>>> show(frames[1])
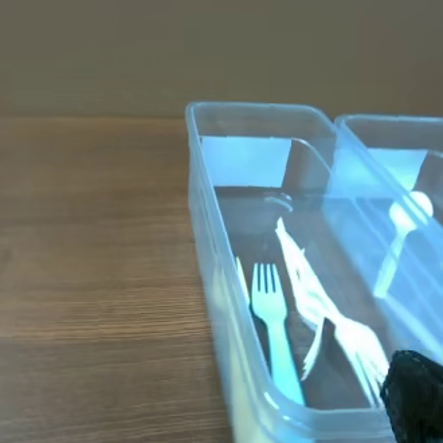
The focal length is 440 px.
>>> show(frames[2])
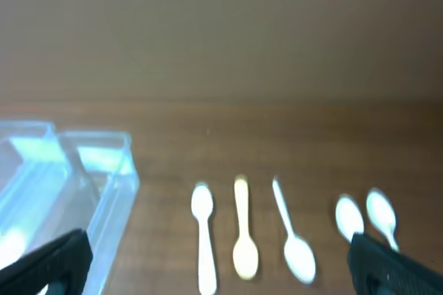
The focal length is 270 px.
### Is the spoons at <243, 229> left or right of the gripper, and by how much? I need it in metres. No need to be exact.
0.03 to the right

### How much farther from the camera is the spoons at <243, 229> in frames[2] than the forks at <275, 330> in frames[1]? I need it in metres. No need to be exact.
0.07

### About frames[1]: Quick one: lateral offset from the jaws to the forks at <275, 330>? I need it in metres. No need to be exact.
0.07 to the right

